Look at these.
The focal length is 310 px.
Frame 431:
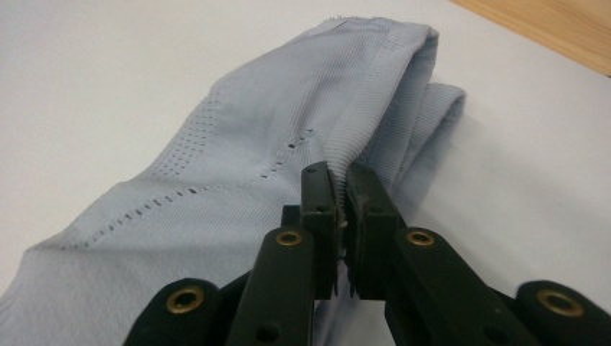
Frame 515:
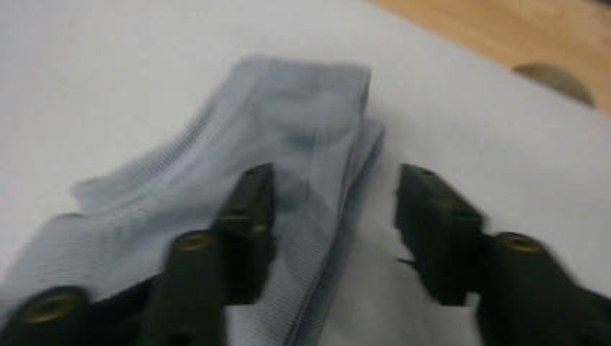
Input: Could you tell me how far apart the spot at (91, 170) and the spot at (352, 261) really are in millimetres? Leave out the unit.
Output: 130
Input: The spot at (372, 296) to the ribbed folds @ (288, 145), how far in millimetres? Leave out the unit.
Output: 70
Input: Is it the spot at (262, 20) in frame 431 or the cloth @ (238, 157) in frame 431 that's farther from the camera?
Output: spot at (262, 20) in frame 431
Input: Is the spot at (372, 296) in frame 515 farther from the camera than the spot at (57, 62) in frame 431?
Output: no
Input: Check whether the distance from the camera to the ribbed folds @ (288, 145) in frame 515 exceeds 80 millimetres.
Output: yes
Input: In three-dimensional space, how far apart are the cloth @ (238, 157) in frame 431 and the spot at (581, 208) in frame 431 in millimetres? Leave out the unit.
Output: 160
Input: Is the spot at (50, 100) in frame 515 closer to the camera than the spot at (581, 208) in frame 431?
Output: no
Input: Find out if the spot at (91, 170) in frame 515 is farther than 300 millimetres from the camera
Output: no
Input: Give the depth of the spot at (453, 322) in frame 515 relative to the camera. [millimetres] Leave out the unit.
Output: 120
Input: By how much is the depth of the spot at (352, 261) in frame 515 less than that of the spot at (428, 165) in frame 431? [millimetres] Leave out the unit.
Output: 27
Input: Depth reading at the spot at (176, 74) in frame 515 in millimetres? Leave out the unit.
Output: 170
